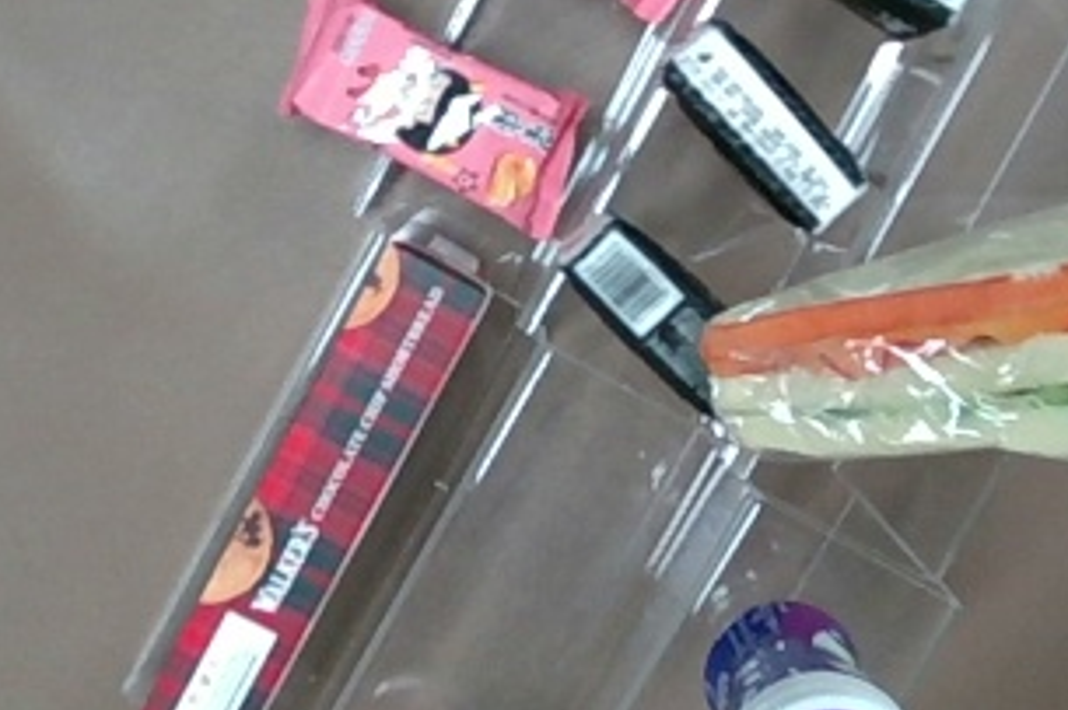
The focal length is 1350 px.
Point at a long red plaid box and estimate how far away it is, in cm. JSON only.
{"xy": [309, 519], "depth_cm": 48.2}
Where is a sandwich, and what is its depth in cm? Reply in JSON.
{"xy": [968, 358], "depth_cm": 36.3}
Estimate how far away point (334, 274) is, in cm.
58.4
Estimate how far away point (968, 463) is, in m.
0.59
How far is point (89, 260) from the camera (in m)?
0.59
